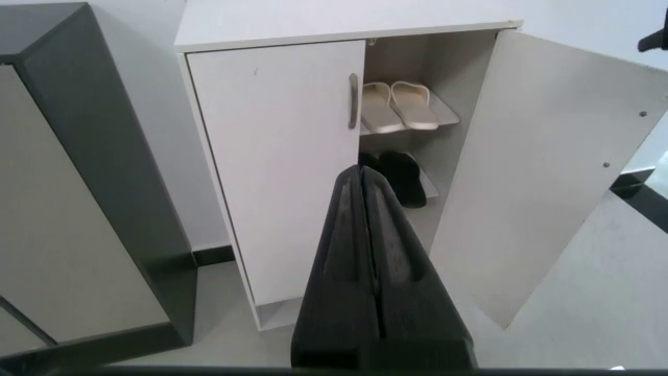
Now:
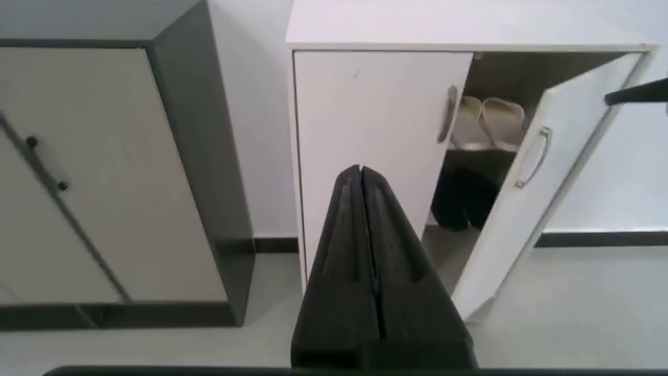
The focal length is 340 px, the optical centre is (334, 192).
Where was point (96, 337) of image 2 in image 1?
out of view
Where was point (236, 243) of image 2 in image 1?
[172, 261]
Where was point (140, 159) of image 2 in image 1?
[35, 187]
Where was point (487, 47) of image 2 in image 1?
[376, 34]
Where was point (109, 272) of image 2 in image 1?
[23, 317]
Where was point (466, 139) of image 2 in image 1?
[379, 123]
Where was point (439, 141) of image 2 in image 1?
[351, 128]
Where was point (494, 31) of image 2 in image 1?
[383, 18]
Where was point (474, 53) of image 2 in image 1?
[366, 40]
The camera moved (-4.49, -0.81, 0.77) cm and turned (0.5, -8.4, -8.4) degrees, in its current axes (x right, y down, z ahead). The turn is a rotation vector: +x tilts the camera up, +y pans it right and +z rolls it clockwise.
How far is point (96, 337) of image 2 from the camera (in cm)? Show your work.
Match in image 1: out of view, so can't triangulate
Estimated depth ≈ 86.9 cm
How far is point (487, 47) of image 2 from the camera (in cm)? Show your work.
Match in image 1: (376, 34)
Lens distortion: small
Corrected for the turn = (376, 34) rotated by (-0.5, 8.4, 8.4) degrees = (451, 44)
Shift in x = 451 − 487 = -36 px
Pixels from centre = 451 − 334 = 117 px
Depth = (focal length × move right − pixels from centre × move ahead) ÷ shift = (340 × (-4.49) − 117 × 0.77) ÷ (-36) = (-1526.6 − 90.09) ÷ (-36) = -1616.69 ÷ (-36) = 44.9 cm
